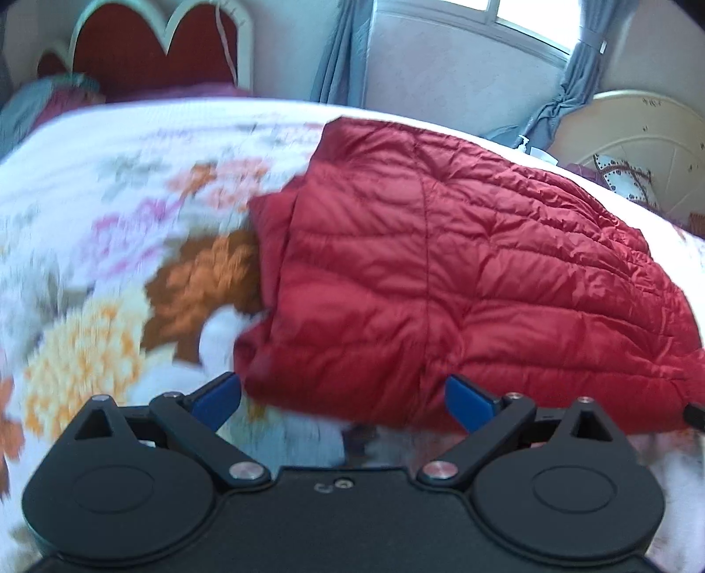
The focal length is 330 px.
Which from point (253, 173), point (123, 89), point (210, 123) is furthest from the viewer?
point (123, 89)

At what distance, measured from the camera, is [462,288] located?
0.192 metres

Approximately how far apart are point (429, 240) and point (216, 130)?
1.058ft

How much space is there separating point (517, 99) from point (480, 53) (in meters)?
0.242

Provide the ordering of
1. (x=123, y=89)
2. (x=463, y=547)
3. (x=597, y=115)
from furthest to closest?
(x=123, y=89), (x=597, y=115), (x=463, y=547)

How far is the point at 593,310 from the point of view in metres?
0.192

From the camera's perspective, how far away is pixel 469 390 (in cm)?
11.9

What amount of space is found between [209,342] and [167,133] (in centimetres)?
33.2

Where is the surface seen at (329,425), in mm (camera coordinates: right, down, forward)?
(-8, 65, 163)

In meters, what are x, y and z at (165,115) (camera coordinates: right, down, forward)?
(-0.273, -0.280, 0.391)

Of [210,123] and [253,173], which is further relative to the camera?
[210,123]

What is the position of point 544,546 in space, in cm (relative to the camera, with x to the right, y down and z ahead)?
(3.3, 4.1, 3.5)

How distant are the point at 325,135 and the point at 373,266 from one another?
18.9 cm

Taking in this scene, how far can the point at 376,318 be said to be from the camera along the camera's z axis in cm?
16.9

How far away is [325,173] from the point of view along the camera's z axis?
26.3 centimetres

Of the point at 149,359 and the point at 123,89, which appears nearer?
the point at 149,359

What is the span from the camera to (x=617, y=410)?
0.154 metres

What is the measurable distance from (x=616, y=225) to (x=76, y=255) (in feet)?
1.945

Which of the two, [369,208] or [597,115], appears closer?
[369,208]

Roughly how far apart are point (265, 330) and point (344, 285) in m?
0.050

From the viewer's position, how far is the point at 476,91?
1036mm

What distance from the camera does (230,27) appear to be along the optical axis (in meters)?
0.873

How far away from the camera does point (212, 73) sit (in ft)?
3.346
